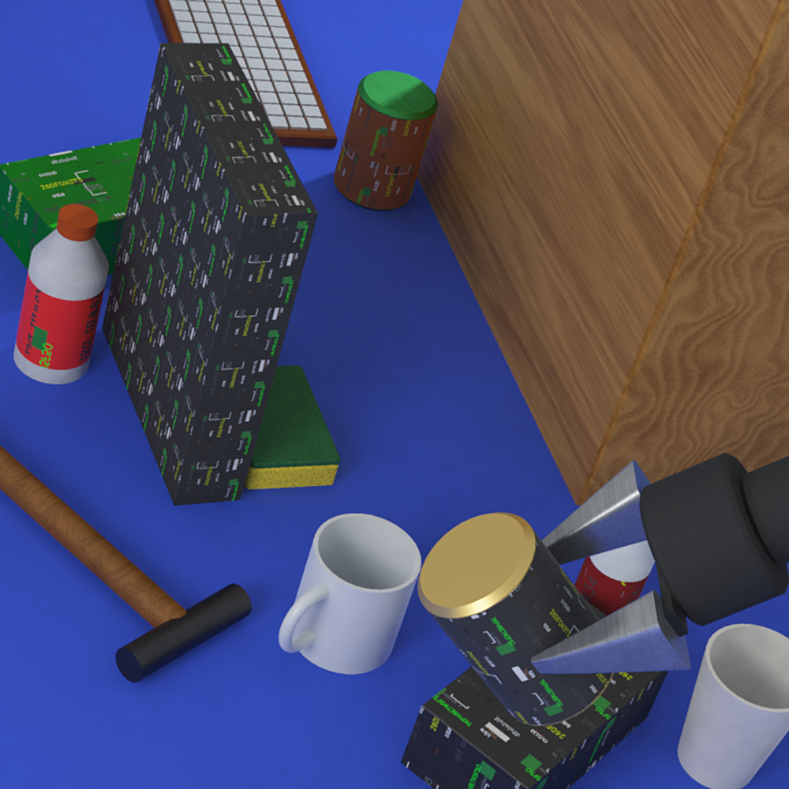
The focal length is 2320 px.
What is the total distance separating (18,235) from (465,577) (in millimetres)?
788

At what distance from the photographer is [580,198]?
1.87m

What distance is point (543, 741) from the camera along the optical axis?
1593mm

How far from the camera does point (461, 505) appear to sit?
185.1cm

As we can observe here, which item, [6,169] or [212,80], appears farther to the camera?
[6,169]

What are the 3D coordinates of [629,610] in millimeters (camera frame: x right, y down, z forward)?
(126, 116, 1247)

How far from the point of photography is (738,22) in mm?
1631

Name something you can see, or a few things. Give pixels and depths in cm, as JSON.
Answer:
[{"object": "cup", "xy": [730, 722], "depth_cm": 162.9}, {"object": "box", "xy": [206, 271], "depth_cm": 167.3}]

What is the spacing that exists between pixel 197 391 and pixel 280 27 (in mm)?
695

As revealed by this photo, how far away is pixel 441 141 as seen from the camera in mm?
2129

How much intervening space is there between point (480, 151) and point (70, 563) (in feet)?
1.90

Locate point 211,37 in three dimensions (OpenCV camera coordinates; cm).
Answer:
(-17.8, -34.6, 225.1)

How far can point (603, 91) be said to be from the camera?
5.984ft

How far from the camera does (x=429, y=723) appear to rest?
1594mm

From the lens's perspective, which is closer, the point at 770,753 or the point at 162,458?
the point at 770,753

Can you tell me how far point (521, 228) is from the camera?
1.97m

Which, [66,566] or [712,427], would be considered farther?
[712,427]

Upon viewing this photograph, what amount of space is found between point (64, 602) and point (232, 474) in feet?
0.58
